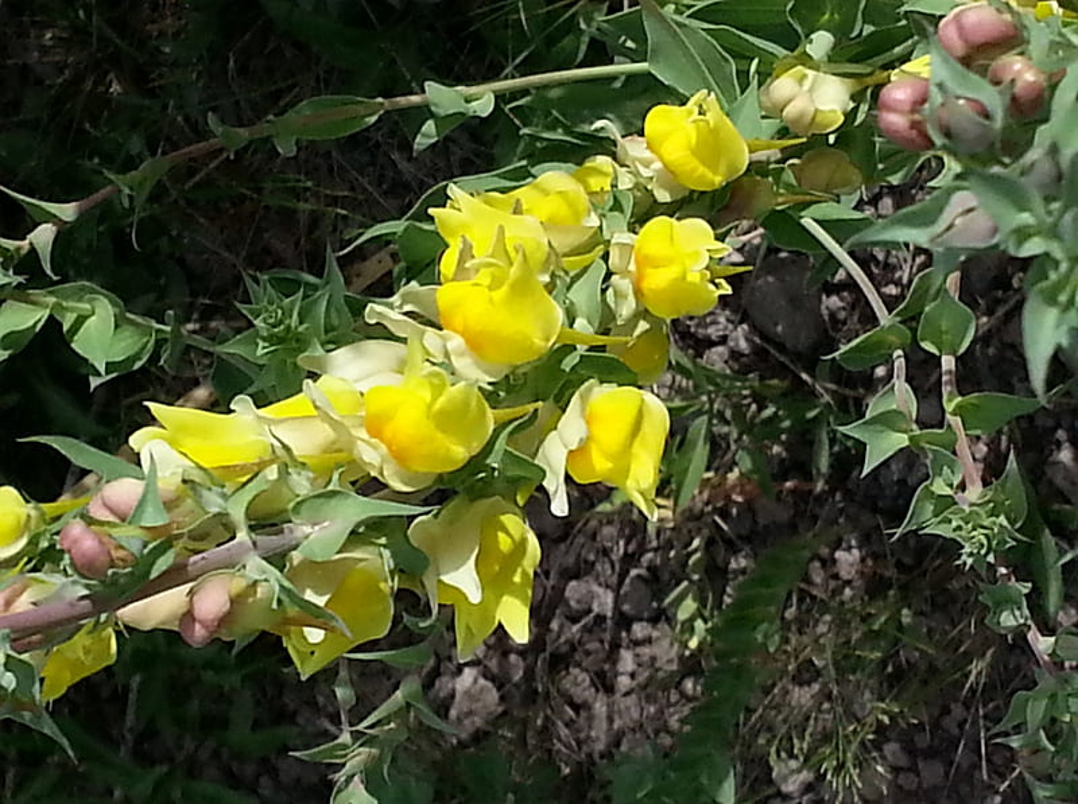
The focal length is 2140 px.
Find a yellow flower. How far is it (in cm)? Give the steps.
Location: (480, 567)
Edges: (461, 497), (516, 641)
Apparent size = √((516 − 461)² + (641 − 497)²) = 154 px
Actual size ≈ 2.8 cm
Distance = focal length × actual size ÷ apparent size = 2140 × 2.8 ÷ 154 = 38.9 cm
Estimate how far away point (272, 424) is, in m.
0.378
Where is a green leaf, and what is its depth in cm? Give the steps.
Location: (340, 519)
Edges: (293, 520), (429, 507)
Apparent size = √((429 − 293)² + (520 − 507)²) = 137 px
Actual size ≈ 2.3 cm
Distance = focal length × actual size ÷ apparent size = 2140 × 2.3 ÷ 137 = 35.9 cm
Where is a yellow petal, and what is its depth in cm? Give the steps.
Location: (697, 143)
Edges: (651, 109), (740, 174)
Apparent size = √((740 − 651)² + (174 − 109)²) = 110 px
Actual size ≈ 2.1 cm
Distance = focal length × actual size ÷ apparent size = 2140 × 2.1 ÷ 110 = 40.9 cm
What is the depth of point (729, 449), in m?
0.573
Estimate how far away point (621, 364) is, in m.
0.408
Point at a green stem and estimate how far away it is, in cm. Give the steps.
Location: (871, 299)
Edges: (811, 218), (911, 418)
Apparent size = √((911 − 811)² + (418 − 218)²) = 224 px
Actual size ≈ 4.6 cm
Distance = focal length × actual size ÷ apparent size = 2140 × 4.6 ÷ 224 = 43.9 cm
